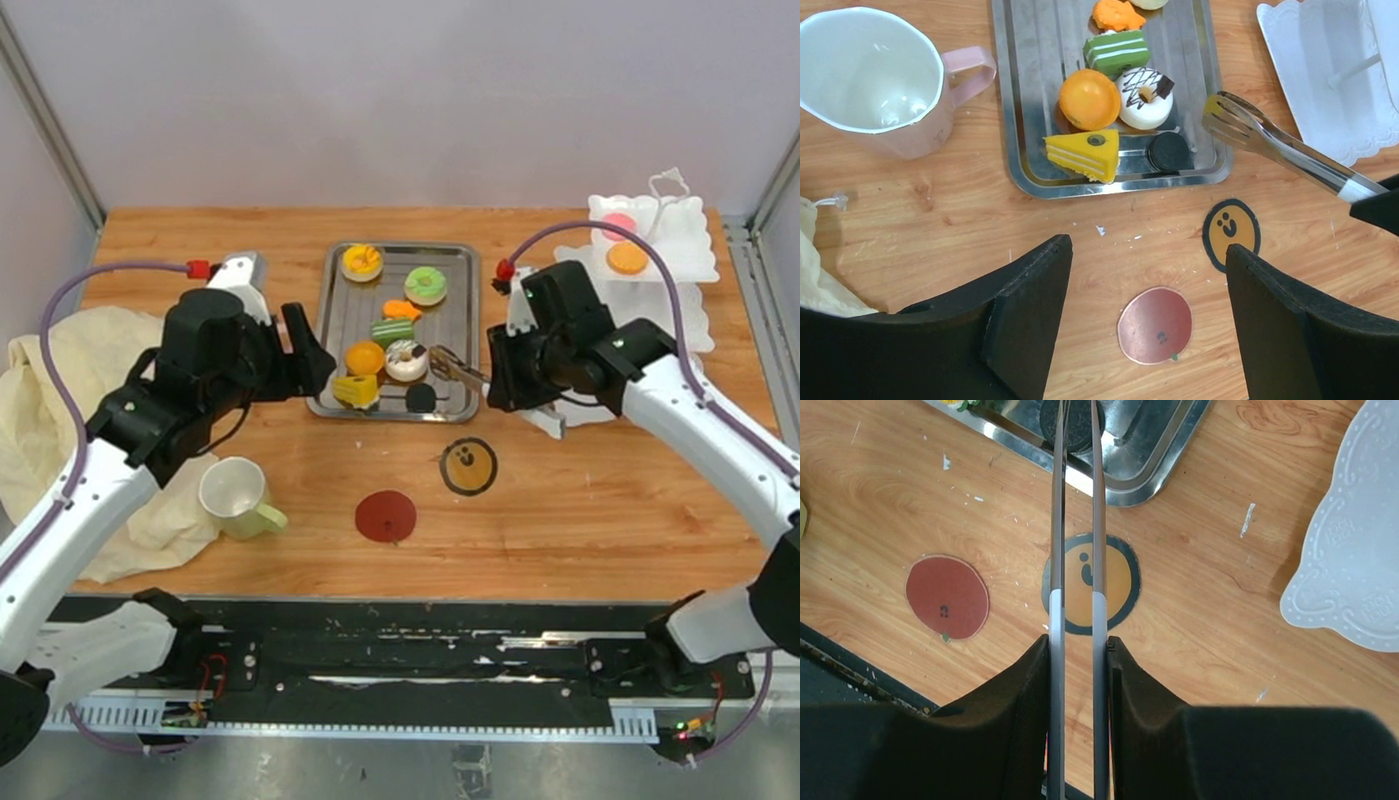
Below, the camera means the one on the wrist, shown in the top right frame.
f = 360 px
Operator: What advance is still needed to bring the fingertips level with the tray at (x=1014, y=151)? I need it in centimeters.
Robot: Roughly 18.0 cm ahead of the tips.
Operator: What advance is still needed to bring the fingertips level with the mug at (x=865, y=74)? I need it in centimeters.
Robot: Roughly 16.9 cm ahead of the tips.
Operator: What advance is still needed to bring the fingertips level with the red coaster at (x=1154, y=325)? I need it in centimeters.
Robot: Roughly 6.7 cm ahead of the tips.
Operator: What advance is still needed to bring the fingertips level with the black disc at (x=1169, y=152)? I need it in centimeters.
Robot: Roughly 22.4 cm ahead of the tips.
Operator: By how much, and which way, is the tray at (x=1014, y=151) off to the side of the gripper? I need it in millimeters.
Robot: Should be 135 mm to the left.
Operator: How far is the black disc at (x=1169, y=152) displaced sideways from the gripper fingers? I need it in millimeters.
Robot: Roughly 19 mm to the right for the black disc at (x=1169, y=152).
